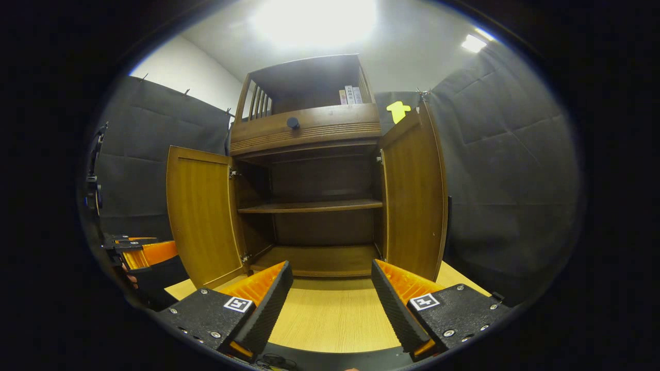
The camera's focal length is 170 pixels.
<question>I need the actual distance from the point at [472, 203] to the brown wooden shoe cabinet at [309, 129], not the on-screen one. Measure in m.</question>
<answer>About 0.865 m, straight-line.</answer>
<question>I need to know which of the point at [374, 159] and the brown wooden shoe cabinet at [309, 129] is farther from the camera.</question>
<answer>That's the point at [374, 159].</answer>
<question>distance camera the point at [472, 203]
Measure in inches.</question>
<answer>It's about 24.5 in away.</answer>
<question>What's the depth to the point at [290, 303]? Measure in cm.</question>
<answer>46.0 cm or so.</answer>
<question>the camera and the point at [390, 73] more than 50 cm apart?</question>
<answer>Yep</answer>
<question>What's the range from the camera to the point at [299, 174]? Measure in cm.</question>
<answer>The point at [299, 174] sits about 89.2 cm away.</answer>
